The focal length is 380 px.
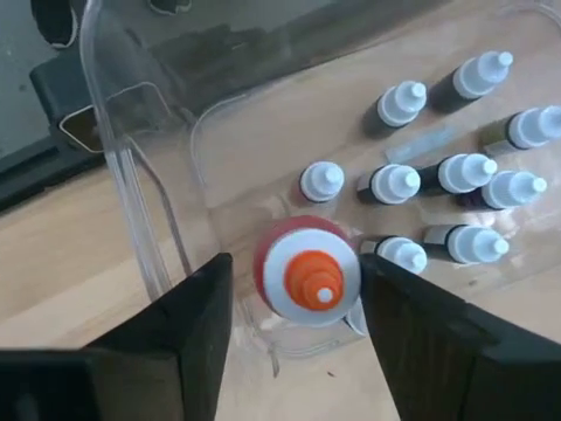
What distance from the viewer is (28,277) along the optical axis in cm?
19.0

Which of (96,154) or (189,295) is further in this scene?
(96,154)

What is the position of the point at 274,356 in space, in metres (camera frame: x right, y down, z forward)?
(-0.004, 0.077, 0.201)

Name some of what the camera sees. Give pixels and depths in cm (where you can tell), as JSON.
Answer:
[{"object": "orange food coloring bottle", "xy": [309, 277], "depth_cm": 9.5}, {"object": "clear plastic tray", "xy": [126, 176]}]

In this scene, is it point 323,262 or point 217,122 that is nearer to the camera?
point 323,262

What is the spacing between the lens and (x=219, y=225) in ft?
0.66

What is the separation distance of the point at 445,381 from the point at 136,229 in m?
0.17

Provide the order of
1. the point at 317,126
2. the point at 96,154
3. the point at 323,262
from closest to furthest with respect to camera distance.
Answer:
the point at 323,262
the point at 96,154
the point at 317,126

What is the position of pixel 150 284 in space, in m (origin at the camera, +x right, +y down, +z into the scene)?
(-0.069, 0.039, 0.196)

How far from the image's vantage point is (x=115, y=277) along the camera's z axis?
0.639 feet

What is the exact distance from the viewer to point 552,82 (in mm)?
226

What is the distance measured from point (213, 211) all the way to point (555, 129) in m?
0.17

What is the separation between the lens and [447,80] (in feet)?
0.68

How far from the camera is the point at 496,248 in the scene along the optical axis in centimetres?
17.3

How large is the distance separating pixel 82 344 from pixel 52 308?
0.082ft

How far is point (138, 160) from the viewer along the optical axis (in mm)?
200

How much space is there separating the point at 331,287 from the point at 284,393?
13.2 cm

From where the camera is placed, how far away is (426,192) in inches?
8.19
